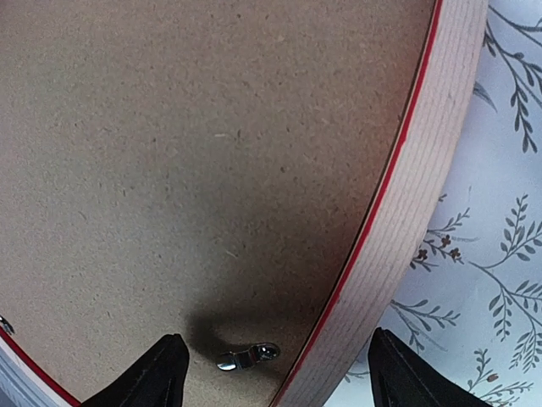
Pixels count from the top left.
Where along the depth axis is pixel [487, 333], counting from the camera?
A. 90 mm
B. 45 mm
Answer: A
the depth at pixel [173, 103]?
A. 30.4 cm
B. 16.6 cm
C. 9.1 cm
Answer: C
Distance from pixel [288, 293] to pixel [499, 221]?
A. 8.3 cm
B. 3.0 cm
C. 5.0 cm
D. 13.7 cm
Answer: A
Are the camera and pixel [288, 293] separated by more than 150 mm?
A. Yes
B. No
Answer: B
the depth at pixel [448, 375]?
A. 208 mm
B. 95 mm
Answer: B
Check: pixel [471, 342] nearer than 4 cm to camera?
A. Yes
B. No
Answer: B
